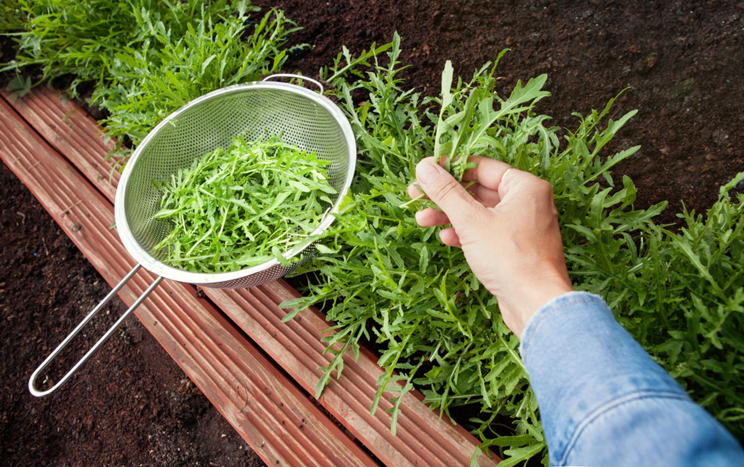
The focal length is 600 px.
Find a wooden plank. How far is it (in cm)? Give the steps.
Location: (289, 335)
Opposite edges: (17, 101), (490, 465)
Size in the image = sqrt((490 - 17)**2 + (465 - 101)**2) = 597 px
Physical size ~ 51.8 cm
Depth = focal length * physical size / size in the image = 600 * 51.8 / 597 = 52.1 cm
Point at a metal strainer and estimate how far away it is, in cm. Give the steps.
Location: (191, 145)
Opposite edges: (28, 381), (321, 84)
Size in the image = sqrt((321 - 28)**2 + (381 - 84)**2) = 417 px
Physical size ~ 40.3 cm
Depth = focal length * physical size / size in the image = 600 * 40.3 / 417 = 58.0 cm
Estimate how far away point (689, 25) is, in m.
0.631
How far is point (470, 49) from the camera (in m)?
0.670
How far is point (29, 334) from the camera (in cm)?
71.7
